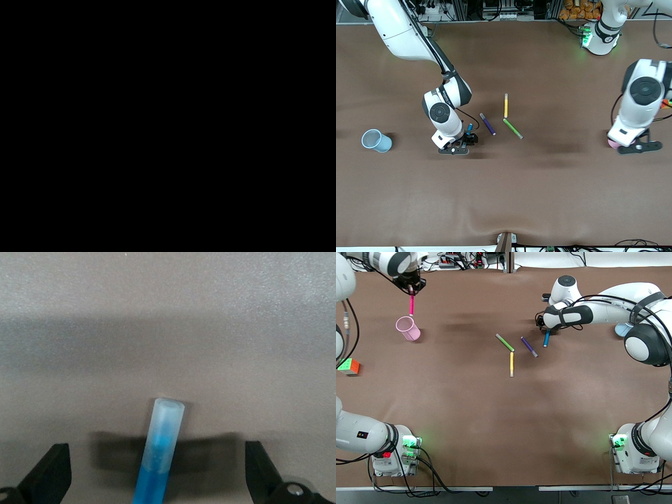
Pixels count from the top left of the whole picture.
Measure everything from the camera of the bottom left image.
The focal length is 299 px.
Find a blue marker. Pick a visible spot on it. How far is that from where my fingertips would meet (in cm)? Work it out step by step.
Where the fingertips would meet: at (158, 447), depth ≈ 16.4 cm
Blue marker: at (155, 469), depth ≈ 14.9 cm
Forward = object depth − fingertip depth = 14.9 − 16.4 = -1.5 cm
Right of the fingertips ≈ 0.0 cm
Down from the fingertips ≈ 0.6 cm
Distance = √(forward² + right² + down²) = √((-1.5)² + 0.0² + 0.6²) = 1.6 cm
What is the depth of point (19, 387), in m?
0.159
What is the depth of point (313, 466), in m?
0.156
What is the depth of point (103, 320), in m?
0.154
